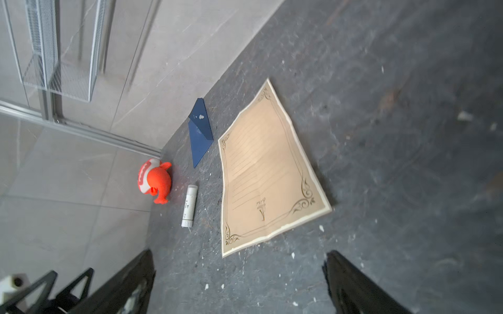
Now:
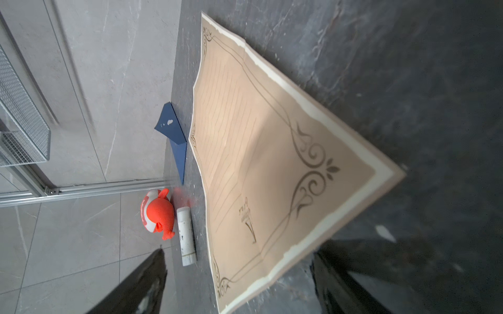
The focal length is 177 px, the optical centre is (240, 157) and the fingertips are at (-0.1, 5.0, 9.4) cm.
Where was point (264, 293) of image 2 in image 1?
[255, 248]
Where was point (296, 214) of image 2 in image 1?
[293, 212]
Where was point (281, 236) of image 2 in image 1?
[282, 219]
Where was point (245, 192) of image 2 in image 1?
[265, 195]
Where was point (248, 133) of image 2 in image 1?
[278, 169]
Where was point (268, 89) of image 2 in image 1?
[297, 157]
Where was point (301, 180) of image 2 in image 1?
[299, 200]
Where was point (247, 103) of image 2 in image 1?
[282, 153]
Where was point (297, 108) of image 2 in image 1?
[307, 173]
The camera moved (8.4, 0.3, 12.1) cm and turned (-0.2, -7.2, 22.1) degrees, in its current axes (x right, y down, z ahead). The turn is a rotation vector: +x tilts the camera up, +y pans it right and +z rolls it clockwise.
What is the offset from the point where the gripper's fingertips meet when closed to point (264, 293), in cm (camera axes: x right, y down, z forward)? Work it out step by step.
In image 1: (255, 248)
Lens distortion: small
Without the rotation = (255, 248) rotated by (0.2, 7.2, -22.1) degrees = (312, 233)
Shift in y = 233 - 293 = -60 px
Pixels from centre = 233 - 157 = 76 px
Depth = (focal length * move down - pixels from centre * move ahead) / shift = (177 * 0.3 - 76 * 12.1) / (-60) = (53.1 - 919.6) / (-60) = -866.5 / (-60) = 14.4 cm
Right of the camera ≈ 2.0 cm
Down from the camera ≈ 10.4 cm
From the fingertips = (right, down, depth) - fingertips = (2.0, 10.4, 14.4) - (-0.1, 5.0, 9.4) = (2.1, 5.4, 5.0) cm
Between the fingers? no
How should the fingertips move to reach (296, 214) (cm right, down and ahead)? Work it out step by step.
In image 1: (293, 212)
Lens distortion: small
Without the rotation = (293, 212) rotated by (0.2, 7.2, -22.1) degrees = (336, 185)
Shift in x = 336 - 296 = 40 px
Pixels from centre = 336 - 240 = 96 px
Depth = (focal length * move right - pixels from centre * move ahead) / shift = (177 * 8.4 - 96 * 12.1) / 40 = (1486.8 - 1161.6) / 40 = 325.2 / 40 = 8.1 cm
Right of the camera ≈ 2.6 cm
Down from the camera ≈ 2.5 cm
From the fingertips = (right, down, depth) - fingertips = (2.6, 2.5, 8.1) - (-0.1, 5.0, 9.4) = (2.7, -2.5, -1.3) cm
Between the fingers? no
